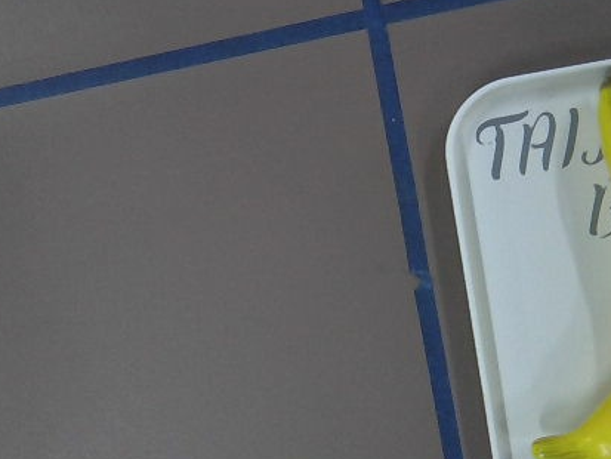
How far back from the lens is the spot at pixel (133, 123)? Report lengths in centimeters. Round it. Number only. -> 36
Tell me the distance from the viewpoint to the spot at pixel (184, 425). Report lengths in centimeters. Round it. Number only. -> 38
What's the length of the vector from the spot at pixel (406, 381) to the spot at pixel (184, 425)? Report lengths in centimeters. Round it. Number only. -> 12
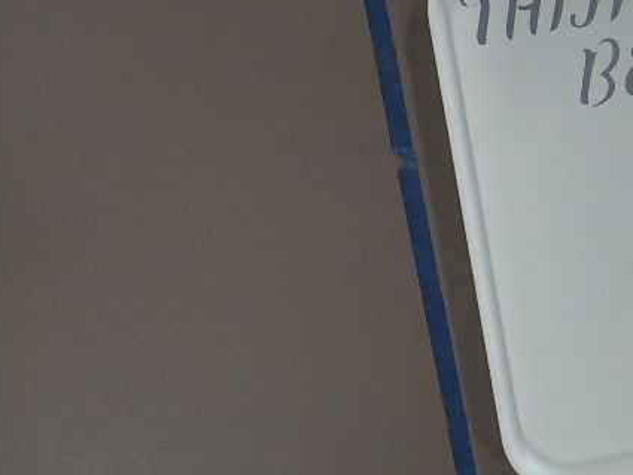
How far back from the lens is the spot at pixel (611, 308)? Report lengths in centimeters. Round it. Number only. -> 33
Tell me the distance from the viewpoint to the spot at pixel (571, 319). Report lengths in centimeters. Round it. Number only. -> 33
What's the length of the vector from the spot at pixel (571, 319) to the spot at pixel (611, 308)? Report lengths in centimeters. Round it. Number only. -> 2
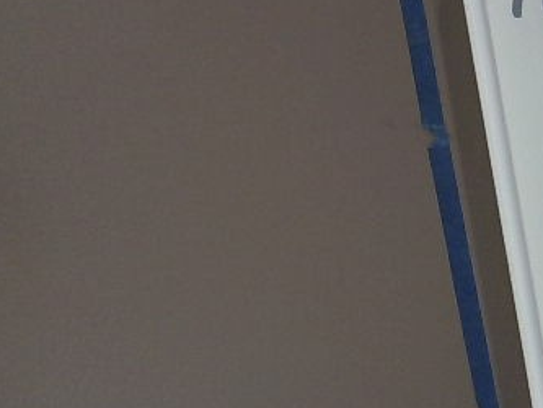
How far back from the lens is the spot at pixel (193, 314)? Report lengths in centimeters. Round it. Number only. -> 36
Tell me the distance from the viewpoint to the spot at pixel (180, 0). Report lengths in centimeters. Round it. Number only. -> 34
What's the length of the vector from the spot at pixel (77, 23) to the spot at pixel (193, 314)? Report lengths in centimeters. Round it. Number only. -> 14
